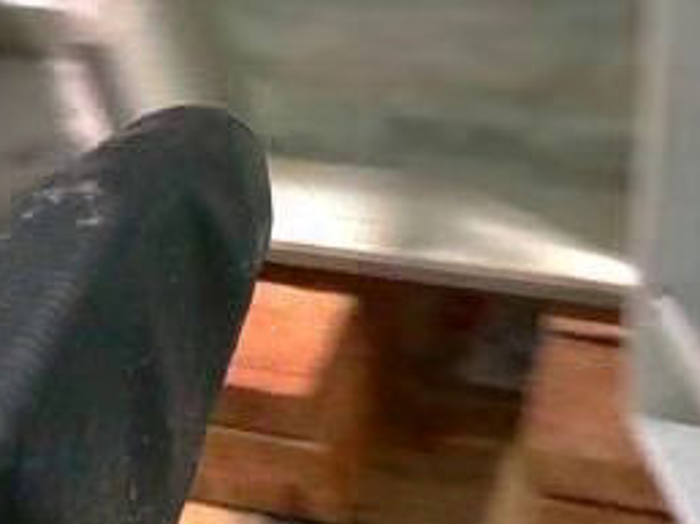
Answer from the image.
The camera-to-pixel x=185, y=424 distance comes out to 8.9 cm.
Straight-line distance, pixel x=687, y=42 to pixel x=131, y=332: 45.0 cm.
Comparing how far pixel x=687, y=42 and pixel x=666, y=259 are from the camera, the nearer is pixel x=687, y=42.
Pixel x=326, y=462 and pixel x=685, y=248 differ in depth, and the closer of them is pixel x=685, y=248.
